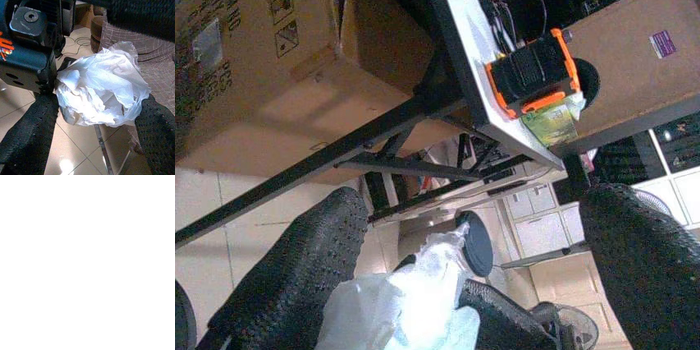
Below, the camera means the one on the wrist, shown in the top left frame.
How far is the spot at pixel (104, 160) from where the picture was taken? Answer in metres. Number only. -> 0.742
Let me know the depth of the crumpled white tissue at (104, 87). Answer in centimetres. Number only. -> 8.7
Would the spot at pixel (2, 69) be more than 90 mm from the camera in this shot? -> no
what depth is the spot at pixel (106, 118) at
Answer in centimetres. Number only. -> 8.9
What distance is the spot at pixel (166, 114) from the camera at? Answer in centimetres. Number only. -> 7.2
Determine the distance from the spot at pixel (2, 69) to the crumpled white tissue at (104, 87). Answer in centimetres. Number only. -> 5.5
